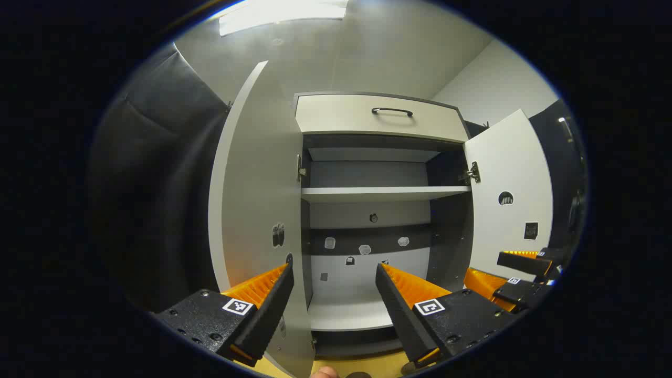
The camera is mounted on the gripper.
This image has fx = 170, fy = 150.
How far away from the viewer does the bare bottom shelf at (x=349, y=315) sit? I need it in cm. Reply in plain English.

Depth: 40 centimeters.

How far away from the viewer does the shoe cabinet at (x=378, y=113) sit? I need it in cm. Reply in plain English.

Depth: 37 centimeters.

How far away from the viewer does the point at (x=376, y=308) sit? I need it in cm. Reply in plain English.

Depth: 42 centimeters.

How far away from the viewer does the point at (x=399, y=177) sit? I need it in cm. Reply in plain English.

Depth: 62 centimeters.

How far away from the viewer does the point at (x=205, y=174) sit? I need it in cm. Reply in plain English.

Depth: 47 centimeters.

